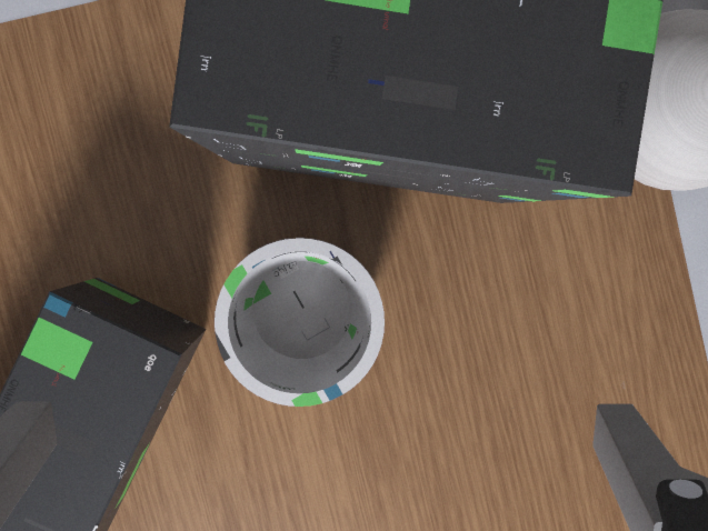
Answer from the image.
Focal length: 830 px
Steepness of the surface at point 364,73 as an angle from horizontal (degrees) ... 0
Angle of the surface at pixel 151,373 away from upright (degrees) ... 90
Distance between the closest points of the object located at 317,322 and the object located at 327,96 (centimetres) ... 2.4
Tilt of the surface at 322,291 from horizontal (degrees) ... 0
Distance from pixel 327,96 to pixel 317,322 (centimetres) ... 15.6
